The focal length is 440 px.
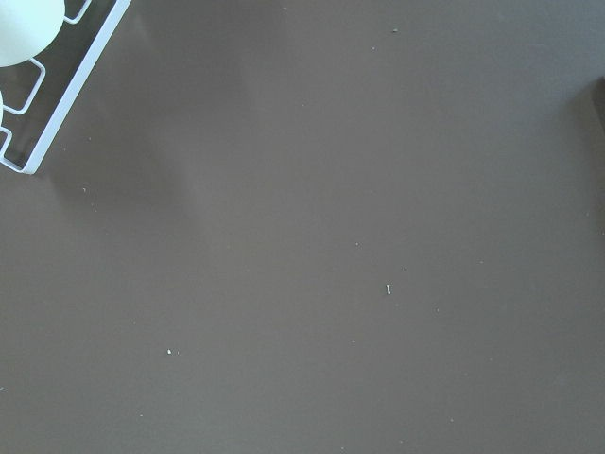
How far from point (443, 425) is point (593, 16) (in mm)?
344

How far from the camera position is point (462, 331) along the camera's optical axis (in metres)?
0.350

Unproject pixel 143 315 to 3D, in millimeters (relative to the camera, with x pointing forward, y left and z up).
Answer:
(366, 133, -72)

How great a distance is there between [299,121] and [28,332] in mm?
290

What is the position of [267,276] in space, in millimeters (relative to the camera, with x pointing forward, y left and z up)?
(360, 29, -38)

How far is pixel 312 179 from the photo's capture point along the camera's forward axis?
14.08 inches

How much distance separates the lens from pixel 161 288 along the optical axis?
36.5cm

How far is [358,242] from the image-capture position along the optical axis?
0.355 m

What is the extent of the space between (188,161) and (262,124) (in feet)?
0.224

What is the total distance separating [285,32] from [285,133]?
3.25 inches

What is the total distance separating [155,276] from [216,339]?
0.072m

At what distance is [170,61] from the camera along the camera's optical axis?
14.38 inches

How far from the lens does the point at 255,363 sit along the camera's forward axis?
0.360 metres

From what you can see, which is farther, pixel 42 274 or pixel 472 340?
pixel 42 274

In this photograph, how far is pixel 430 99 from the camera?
35.2 centimetres

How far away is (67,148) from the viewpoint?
0.371 metres

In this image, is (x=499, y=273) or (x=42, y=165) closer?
(x=499, y=273)

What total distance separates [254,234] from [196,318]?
3.35 inches

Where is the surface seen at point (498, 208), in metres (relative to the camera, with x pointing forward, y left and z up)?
(0.348, -0.155, 0.017)

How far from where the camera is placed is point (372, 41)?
354mm
